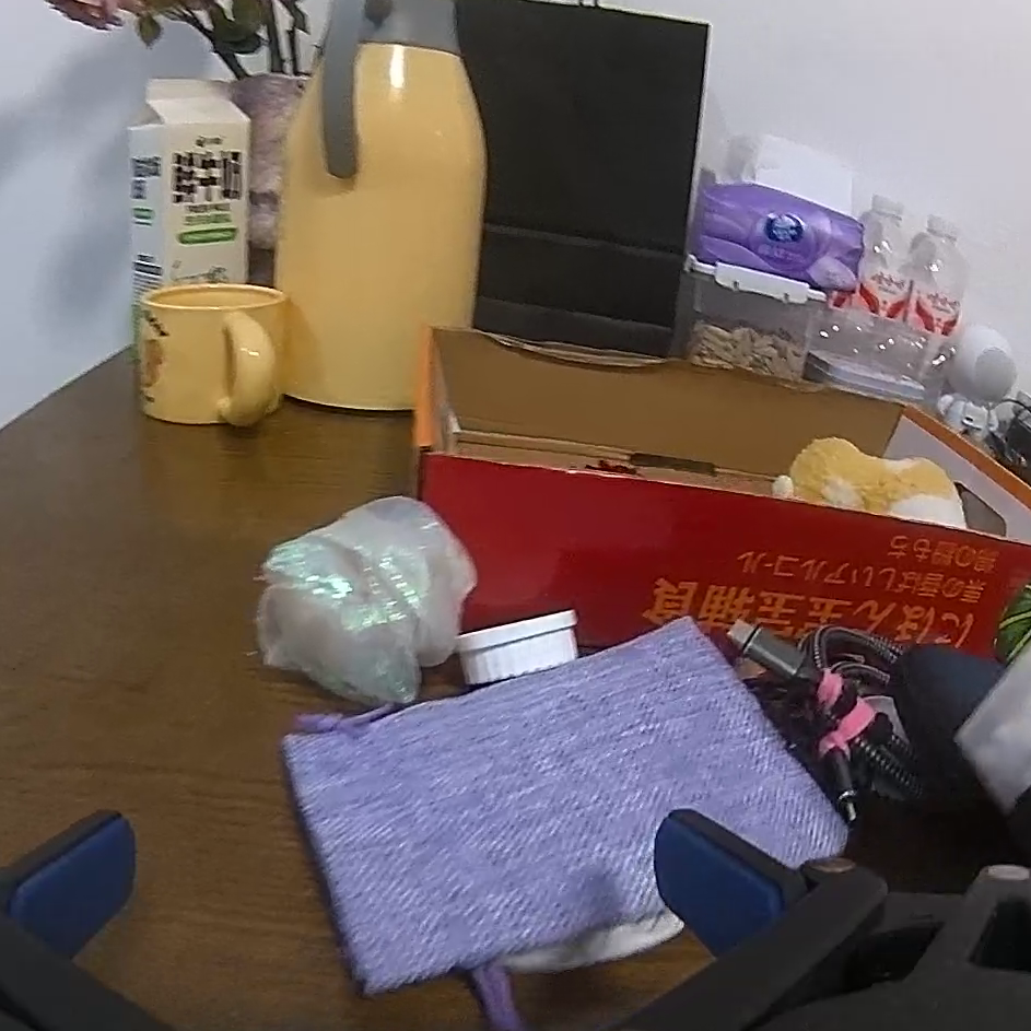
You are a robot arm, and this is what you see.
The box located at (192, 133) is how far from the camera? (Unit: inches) 20 inches.
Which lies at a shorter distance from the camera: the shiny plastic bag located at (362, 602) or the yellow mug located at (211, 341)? The shiny plastic bag.
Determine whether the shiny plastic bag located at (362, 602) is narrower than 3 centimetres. Nope.
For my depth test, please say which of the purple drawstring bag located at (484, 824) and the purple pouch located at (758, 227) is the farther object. The purple pouch.
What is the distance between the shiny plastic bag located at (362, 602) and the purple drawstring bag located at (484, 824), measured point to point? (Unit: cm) 8 centimetres.
